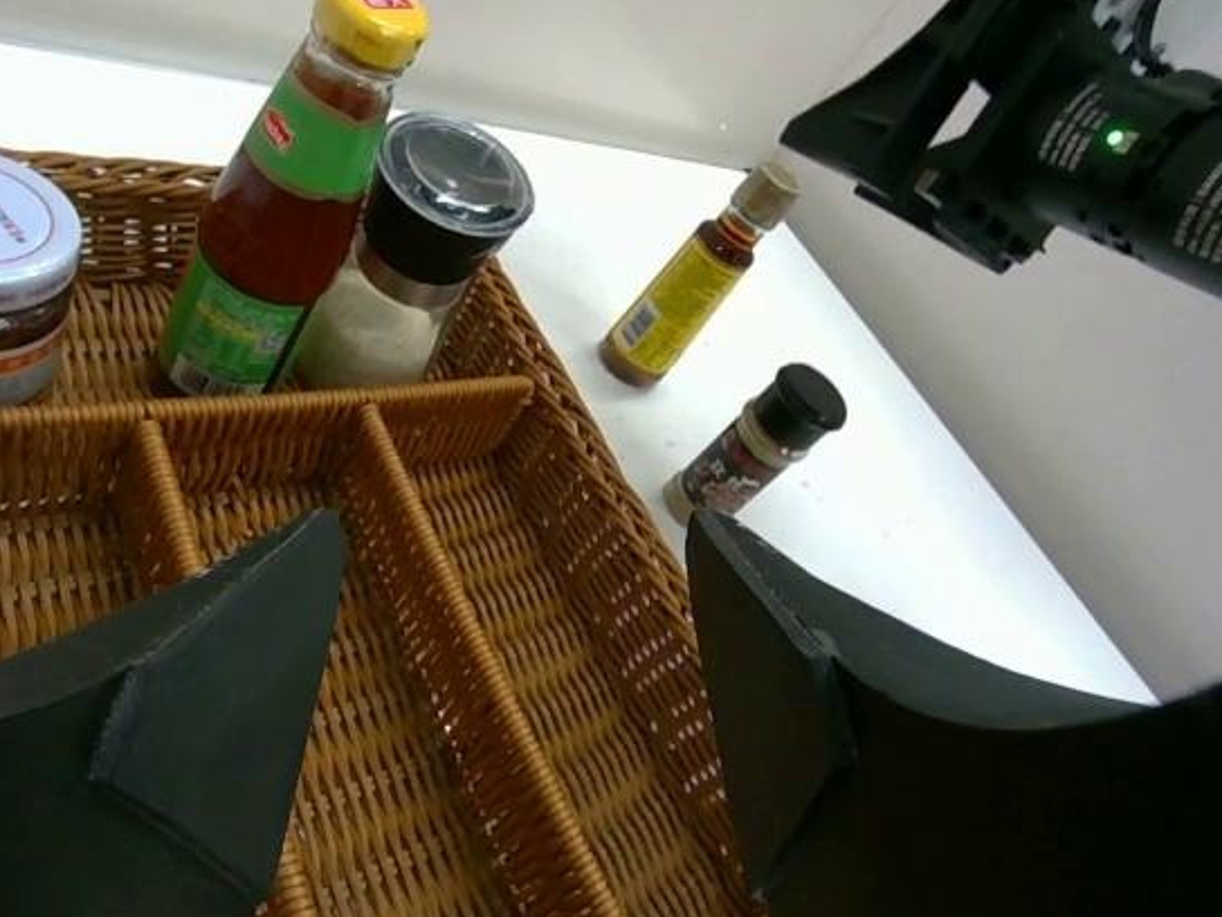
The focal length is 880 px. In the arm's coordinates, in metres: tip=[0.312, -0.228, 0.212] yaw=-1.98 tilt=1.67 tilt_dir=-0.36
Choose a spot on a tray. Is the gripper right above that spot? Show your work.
Tray: pixel (513, 796)
Spot straight below the gripper: (231, 877)
Offset right in the picture ≈ 0.079 m
Offset up in the picture ≈ 0.029 m
Picture right, in the arm's axes = (cos(yaw), sin(yaw)) = (cos(-1.98), sin(-1.98)) = (-0.398, -0.917)
Picture up, in the arm's axes = (-sin(yaw), cos(yaw)) = (0.917, -0.398)
Move = offset right × picture right + offset up × picture up = 0.079 × (-0.398, -0.917) + 0.029 × (0.917, -0.398) = (-0.005, -0.084) m
Goal = tip + move = (0.312, -0.228) + (-0.005, -0.084) = (0.307, -0.312) m
Distance to move = √((-0.005)² + (-0.084)²) = 0.084 m
Lined up (within 0.02 m)? 0.084 ≥ 0.02, so no
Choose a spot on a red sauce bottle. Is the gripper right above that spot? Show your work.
Red sauce bottle: pixel (277, 223)
Spot straight below the gripper: (231, 877)
Offset right in the picture ≈ -0.056 m (measured in the arm's xy plane; from this camera angle, the point appears right of the landing spot)
Offset up in the picture ≈ 0.161 m
Picture right, in the arm's axes = (cos(yaw), sin(yaw)) = (cos(-1.98), sin(-1.98)) = (-0.398, -0.917)
Picture up, in the arm's axes = (-sin(yaw), cos(yaw)) = (0.917, -0.398)
Move = offset right × picture right + offset up × picture up = -0.056 × (-0.398, -0.917) + 0.161 × (0.917, -0.398) = (0.170, -0.013) m
Goal = tip + move = (0.312, -0.228) + (0.170, -0.013) = (0.482, -0.241) m
Distance to move = √(0.170² + (-0.013)²) = 0.170 m
Lined up (within 0.02 m)? 0.170 ≥ 0.02, so no
